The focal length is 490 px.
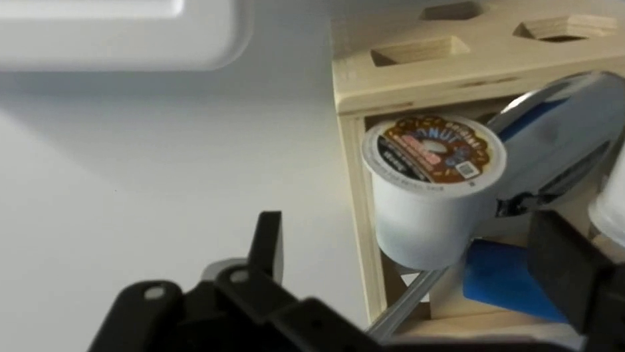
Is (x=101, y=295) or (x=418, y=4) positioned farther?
(x=101, y=295)

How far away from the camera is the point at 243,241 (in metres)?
0.39

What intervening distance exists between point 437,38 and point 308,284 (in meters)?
0.25

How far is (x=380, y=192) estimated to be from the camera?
17.1 centimetres

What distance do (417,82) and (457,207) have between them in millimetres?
50

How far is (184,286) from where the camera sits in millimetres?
416

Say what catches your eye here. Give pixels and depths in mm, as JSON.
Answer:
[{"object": "shiny metal utensil", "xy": [567, 135], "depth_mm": 176}, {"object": "cube", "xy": [394, 88], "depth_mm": 179}, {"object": "printed-lid pod", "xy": [427, 222], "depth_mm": 167}]

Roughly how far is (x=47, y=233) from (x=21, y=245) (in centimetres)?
2.6

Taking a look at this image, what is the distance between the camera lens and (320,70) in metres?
0.32

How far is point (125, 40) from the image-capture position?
0.609ft

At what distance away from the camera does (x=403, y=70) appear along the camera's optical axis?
0.19 meters

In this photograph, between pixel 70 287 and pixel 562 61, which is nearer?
pixel 562 61

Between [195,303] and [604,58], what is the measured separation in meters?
0.16

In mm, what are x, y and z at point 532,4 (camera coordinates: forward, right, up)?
(255, 116, 90)

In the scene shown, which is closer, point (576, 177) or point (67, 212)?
point (576, 177)

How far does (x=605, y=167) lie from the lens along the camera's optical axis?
0.20m

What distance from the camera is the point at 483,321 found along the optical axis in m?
0.24

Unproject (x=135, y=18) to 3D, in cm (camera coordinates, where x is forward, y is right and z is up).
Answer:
(18.1, -6.5, 5.9)
